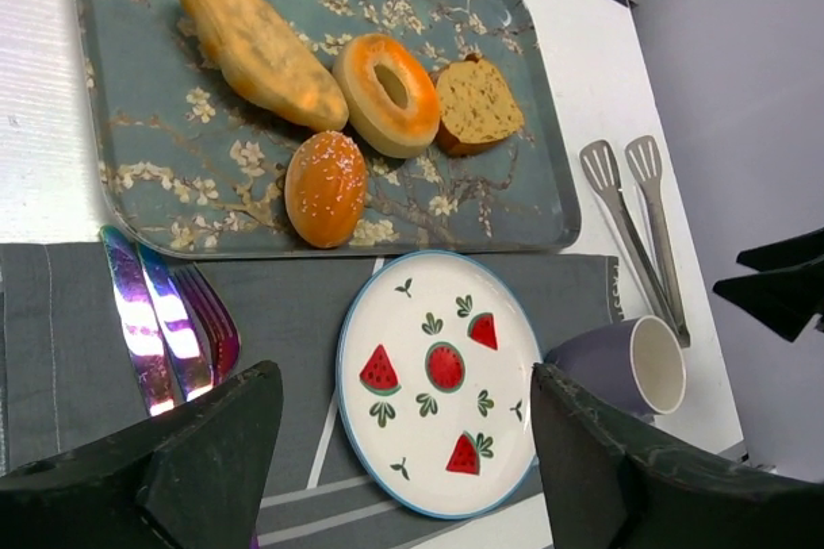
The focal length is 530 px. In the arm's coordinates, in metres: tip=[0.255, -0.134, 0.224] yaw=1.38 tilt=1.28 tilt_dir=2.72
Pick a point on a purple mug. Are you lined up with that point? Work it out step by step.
Purple mug: pixel (629, 363)
Where the gripper would land if lowered straight down: (194, 431)
Gap right in the picture ≈ 0.293 m
Gap up in the picture ≈ 0.066 m
Picture right, in the arm's axes = (cos(yaw), sin(yaw)) = (cos(1.38), sin(1.38)) = (0.190, 0.982)
Picture up, in the arm's axes = (-sin(yaw), cos(yaw)) = (-0.982, 0.190)
Move = gap right * picture right + gap up * picture up = 0.293 * (0.190, 0.982) + 0.066 * (-0.982, 0.190) = (-0.009, 0.300) m
Target = tip + move = (0.255, -0.134) + (-0.009, 0.300) = (0.246, 0.166) m
Length of the move = sqrt((-0.009)^2 + 0.300^2) = 0.300 m
Lined up (within 0.02 m)? 0.300 >= 0.02, so no
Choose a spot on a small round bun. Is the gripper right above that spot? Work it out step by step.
Small round bun: pixel (326, 175)
Where the gripper would land if lowered straight down: (194, 431)
Gap right in the picture ≈ 0.048 m
Gap up in the picture ≈ 0.164 m
Picture right, in the arm's axes = (cos(yaw), sin(yaw)) = (cos(1.38), sin(1.38)) = (0.190, 0.982)
Picture up, in the arm's axes = (-sin(yaw), cos(yaw)) = (-0.982, 0.190)
Move = gap right * picture right + gap up * picture up = 0.048 * (0.190, 0.982) + 0.164 * (-0.982, 0.190) = (-0.152, 0.078) m
Target = tip + move = (0.255, -0.134) + (-0.152, 0.078) = (0.103, -0.056) m
Length of the move = sqrt((-0.152)^2 + 0.078^2) = 0.171 m
Lined up (within 0.02 m)? 0.171 >= 0.02, so no
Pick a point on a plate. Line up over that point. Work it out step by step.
Plate: pixel (437, 350)
Where the gripper would land if lowered straight down: (194, 431)
Gap right in the picture ≈ 0.174 m
Gap up in the picture ≈ 0.075 m
Picture right, in the arm's axes = (cos(yaw), sin(yaw)) = (cos(1.38), sin(1.38)) = (0.190, 0.982)
Picture up, in the arm's axes = (-sin(yaw), cos(yaw)) = (-0.982, 0.190)
Move = gap right * picture right + gap up * picture up = 0.174 * (0.190, 0.982) + 0.075 * (-0.982, 0.190) = (-0.041, 0.185) m
Target = tip + move = (0.255, -0.134) + (-0.041, 0.185) = (0.214, 0.051) m
Length of the move = sqrt((-0.041)^2 + 0.185^2) = 0.189 m
Lined up before the move (within 0.02 m)? 0.189 >= 0.02, so no
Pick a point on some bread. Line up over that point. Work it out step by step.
Bread: pixel (263, 60)
Where the gripper would land if lowered straight down: (194, 431)
Gap right in the picture ≈ -0.003 m
Gap up in the picture ≈ 0.231 m
Picture right, in the arm's axes = (cos(yaw), sin(yaw)) = (cos(1.38), sin(1.38)) = (0.190, 0.982)
Picture up, in the arm's axes = (-sin(yaw), cos(yaw)) = (-0.982, 0.190)
Move = gap right * picture right + gap up * picture up = -0.003 * (0.190, 0.982) + 0.231 * (-0.982, 0.190) = (-0.227, 0.041) m
Target = tip + move = (0.255, -0.134) + (-0.227, 0.041) = (0.028, -0.093) m
Length of the move = sqrt((-0.227)^2 + 0.041^2) = 0.231 m
Lined up before the move (within 0.02 m)? 0.231 >= 0.02, so no
